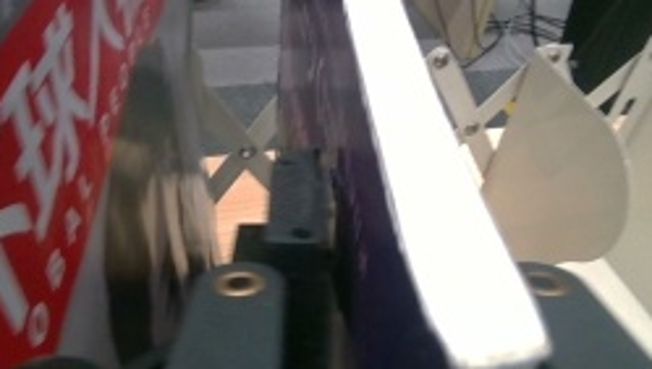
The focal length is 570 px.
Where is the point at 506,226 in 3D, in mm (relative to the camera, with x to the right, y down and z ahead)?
(112, 26, 363)

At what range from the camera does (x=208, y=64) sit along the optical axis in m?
1.626

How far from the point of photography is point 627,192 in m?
0.264

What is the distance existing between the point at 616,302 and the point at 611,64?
130.7 centimetres

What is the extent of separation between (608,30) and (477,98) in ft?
1.281

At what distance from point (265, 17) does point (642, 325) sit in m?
1.663

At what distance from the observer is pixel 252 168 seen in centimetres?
31.1

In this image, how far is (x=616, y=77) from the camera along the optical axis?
1.121ft

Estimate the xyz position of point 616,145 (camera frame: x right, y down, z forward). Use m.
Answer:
(0.132, -0.018, 0.264)

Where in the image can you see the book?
[394, 108]

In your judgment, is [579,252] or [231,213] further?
[231,213]

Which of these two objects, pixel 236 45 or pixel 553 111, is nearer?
pixel 553 111

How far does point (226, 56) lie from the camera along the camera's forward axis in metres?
1.666

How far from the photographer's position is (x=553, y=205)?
1.032 feet

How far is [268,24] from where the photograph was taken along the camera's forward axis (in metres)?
1.826

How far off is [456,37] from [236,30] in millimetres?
697

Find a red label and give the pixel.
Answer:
(1, 187)

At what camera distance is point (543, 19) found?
1.983m
